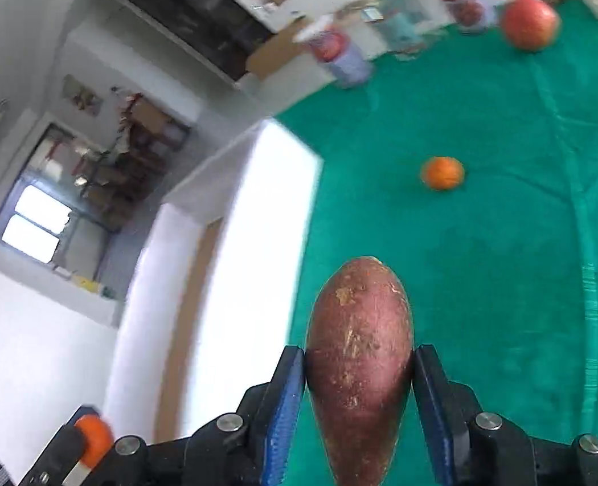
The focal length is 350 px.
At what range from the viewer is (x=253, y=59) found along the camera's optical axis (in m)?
2.723

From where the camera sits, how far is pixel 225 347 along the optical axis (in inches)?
12.60

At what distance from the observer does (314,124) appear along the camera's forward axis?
1.824ft

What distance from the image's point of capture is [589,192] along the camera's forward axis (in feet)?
0.639

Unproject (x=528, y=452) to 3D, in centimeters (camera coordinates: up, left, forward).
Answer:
(-4.6, -4.8, 5.4)

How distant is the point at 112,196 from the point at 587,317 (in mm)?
5413

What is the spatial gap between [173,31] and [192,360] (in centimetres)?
366.0

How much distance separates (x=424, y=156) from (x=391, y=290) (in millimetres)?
266

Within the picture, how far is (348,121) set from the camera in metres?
0.486

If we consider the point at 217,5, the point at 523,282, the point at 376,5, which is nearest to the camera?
the point at 523,282

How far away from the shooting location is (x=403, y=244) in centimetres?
31.0

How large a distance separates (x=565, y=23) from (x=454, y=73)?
16.8 cm

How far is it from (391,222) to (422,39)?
29.9cm

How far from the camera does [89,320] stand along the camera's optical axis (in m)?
1.841

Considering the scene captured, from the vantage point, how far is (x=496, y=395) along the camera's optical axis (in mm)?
189

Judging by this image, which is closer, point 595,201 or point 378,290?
point 378,290

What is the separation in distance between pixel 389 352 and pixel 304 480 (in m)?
0.241

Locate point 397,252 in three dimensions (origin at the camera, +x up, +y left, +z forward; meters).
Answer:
(-0.008, -0.090, 0.311)

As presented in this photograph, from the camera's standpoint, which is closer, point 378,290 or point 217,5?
point 378,290

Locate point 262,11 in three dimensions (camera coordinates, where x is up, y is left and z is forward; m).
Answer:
(2.055, 0.410, 2.630)

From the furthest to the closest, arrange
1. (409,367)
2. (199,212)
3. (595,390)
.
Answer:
(199,212), (595,390), (409,367)

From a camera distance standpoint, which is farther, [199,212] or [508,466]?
[199,212]

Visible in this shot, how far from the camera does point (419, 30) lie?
411 mm
